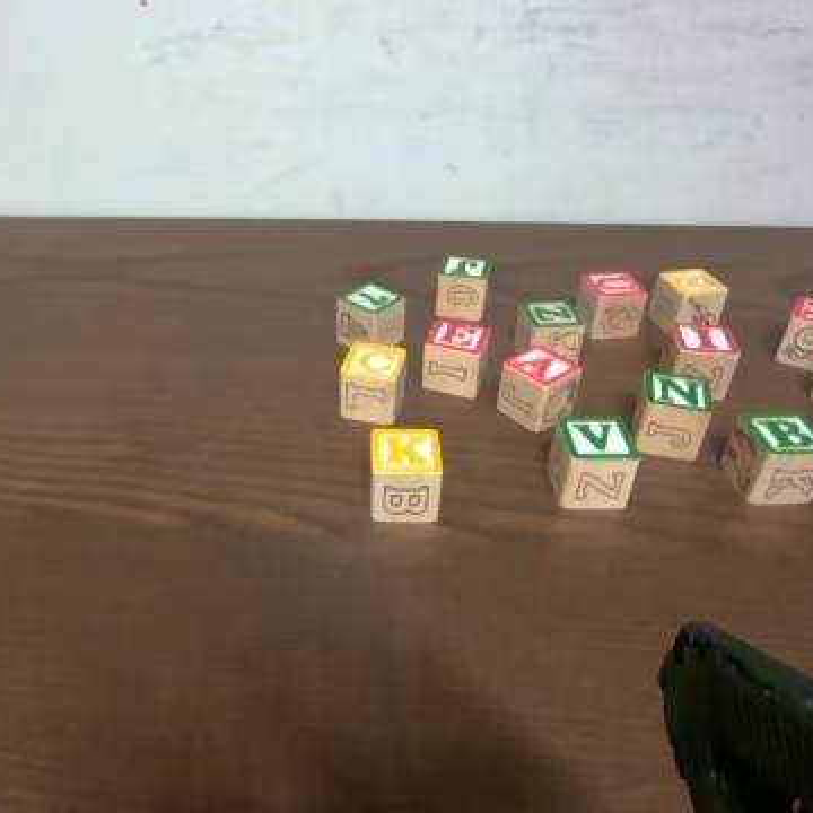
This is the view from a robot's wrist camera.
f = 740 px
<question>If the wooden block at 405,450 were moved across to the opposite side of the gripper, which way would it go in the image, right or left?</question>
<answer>Left</answer>
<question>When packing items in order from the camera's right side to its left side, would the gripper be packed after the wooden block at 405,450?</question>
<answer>Yes</answer>
